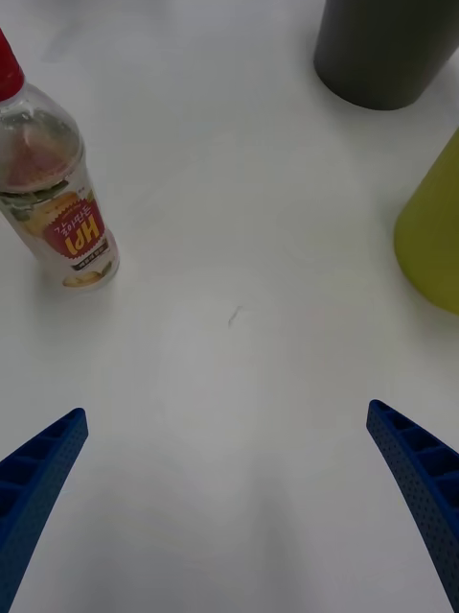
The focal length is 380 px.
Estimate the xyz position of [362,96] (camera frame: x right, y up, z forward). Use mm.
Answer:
(166, 261, 467)

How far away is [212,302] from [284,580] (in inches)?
9.03

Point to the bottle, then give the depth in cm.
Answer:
[57, 205], 23.4 cm

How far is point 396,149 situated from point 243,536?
0.448m

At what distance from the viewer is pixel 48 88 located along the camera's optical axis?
16.71 inches

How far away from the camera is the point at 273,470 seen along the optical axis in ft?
1.001

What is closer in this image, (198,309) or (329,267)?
(198,309)

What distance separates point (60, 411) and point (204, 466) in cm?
12.3

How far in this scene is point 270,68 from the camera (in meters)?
0.486

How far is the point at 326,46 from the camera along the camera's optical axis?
18.13 inches

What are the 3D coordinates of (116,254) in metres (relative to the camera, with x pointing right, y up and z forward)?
(-0.102, 0.047, 0.339)

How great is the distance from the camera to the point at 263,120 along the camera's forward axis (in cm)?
45.0

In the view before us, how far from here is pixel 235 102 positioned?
1.497ft

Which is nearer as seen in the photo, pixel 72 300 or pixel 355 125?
pixel 72 300

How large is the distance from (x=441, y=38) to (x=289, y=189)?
223 mm

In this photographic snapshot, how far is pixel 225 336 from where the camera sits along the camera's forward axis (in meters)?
0.343

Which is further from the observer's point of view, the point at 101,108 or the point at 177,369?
the point at 101,108

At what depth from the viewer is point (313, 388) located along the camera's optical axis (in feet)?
1.097
